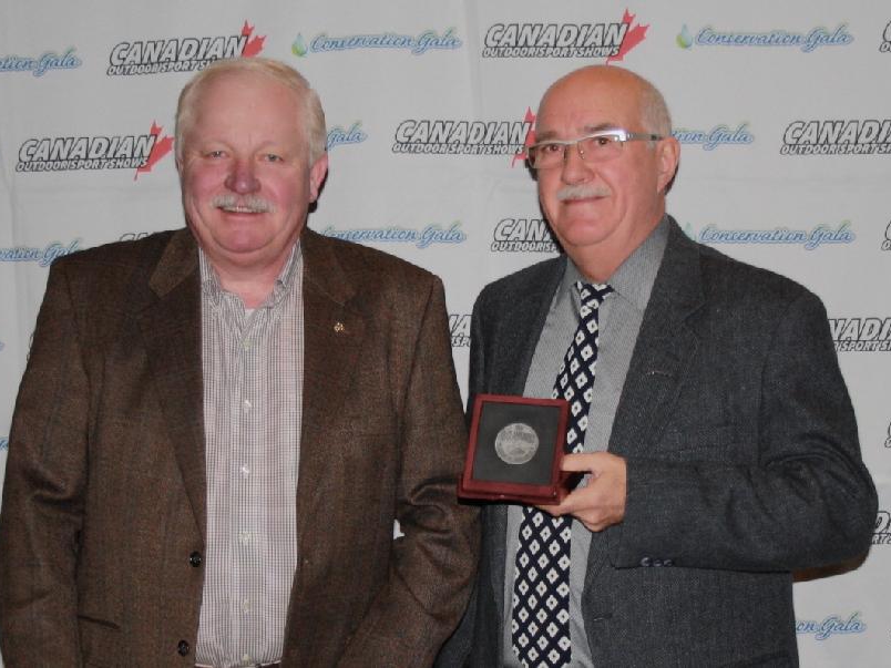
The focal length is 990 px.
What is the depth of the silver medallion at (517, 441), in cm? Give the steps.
Edges: (494, 443), (539, 443)
True size: about 9.7 cm
Size in the image = 539 - 494 = 45 px
Distance from the camera = focal length * true size / size in the image = 990 * 9.7 / 45 = 213.4 cm
